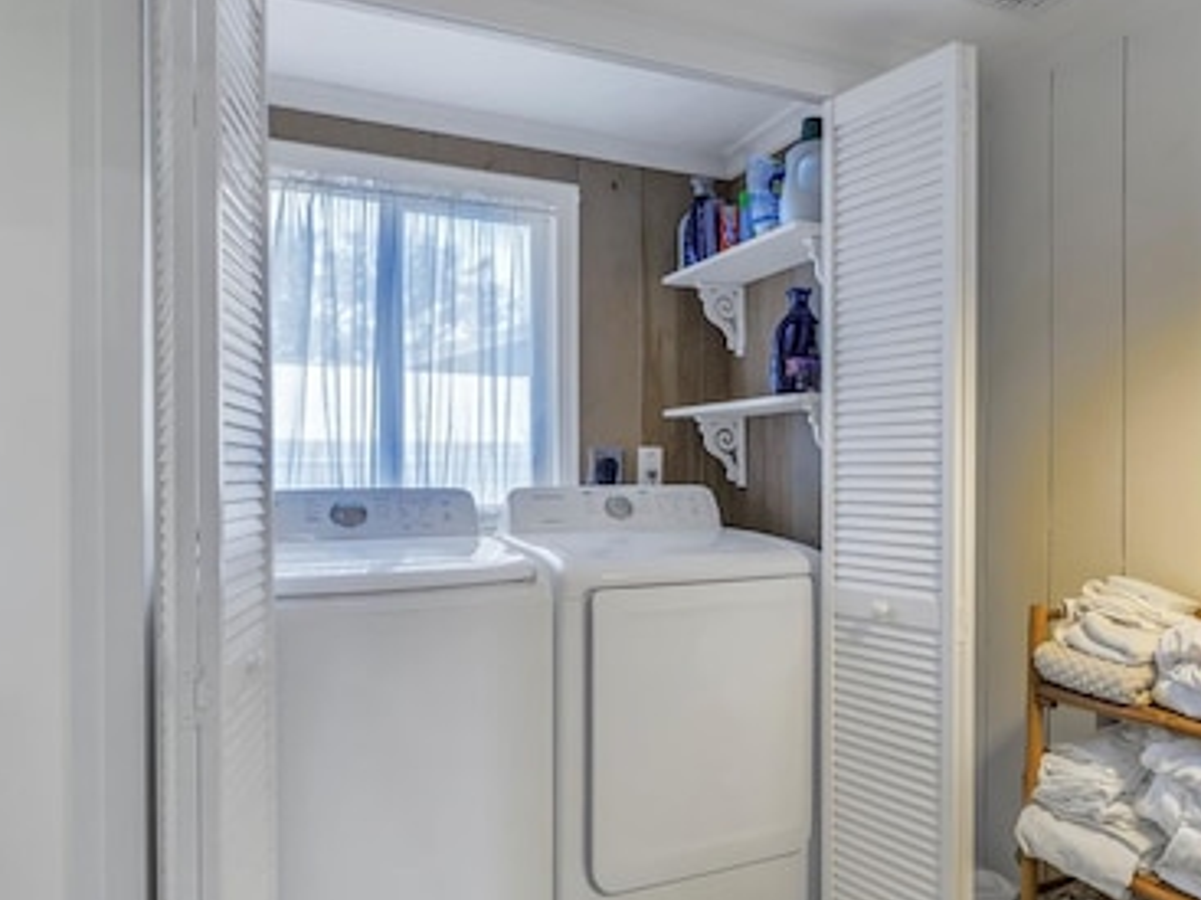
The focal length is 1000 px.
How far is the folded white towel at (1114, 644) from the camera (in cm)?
184.1
